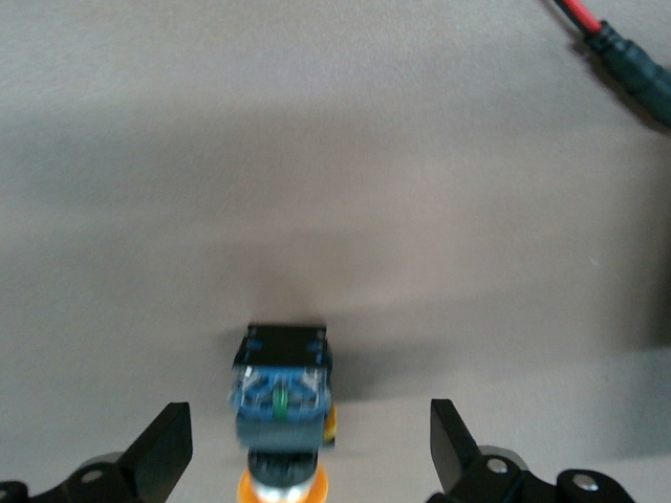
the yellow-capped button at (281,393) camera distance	0.15m
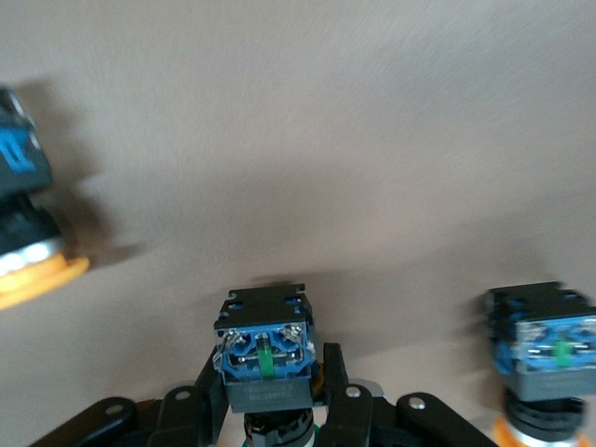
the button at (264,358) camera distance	0.13m
